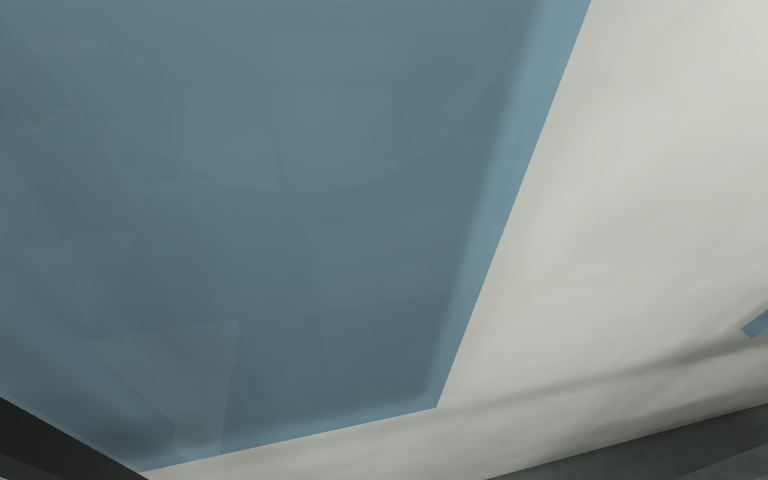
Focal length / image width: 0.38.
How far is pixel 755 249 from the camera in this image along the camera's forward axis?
2.067 feet

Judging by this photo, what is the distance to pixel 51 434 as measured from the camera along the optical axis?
14.52 inches

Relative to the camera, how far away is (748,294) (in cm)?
78.0

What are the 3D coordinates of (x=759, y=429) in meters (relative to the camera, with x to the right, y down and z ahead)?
(2.374, 1.198, 2.012)

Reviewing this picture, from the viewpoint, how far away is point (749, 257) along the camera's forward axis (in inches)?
25.50

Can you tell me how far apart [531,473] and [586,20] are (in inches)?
87.61

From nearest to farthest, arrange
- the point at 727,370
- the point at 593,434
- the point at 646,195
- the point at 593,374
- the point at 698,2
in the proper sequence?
1. the point at 698,2
2. the point at 646,195
3. the point at 593,374
4. the point at 727,370
5. the point at 593,434

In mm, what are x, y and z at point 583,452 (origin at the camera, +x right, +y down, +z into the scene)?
(1168, 1244, 1863)

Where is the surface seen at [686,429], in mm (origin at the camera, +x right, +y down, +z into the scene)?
(1895, 1187, 1994)

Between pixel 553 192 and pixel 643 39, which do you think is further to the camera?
pixel 553 192

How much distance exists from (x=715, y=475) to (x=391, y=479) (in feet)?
3.324

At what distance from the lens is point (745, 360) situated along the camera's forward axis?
122.1 cm

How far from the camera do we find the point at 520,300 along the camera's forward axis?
0.567 metres

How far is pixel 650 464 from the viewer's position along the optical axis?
184.3cm

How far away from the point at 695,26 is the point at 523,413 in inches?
42.89

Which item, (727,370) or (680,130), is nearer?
(680,130)

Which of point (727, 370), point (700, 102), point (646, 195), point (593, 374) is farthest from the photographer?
point (727, 370)

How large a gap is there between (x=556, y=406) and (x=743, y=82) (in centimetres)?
105.1

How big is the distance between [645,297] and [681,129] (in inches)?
16.78

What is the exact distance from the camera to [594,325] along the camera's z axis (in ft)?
2.317

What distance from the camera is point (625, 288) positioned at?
622 mm

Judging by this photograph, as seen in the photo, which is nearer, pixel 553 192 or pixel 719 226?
pixel 553 192

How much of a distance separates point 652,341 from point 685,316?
0.111 metres
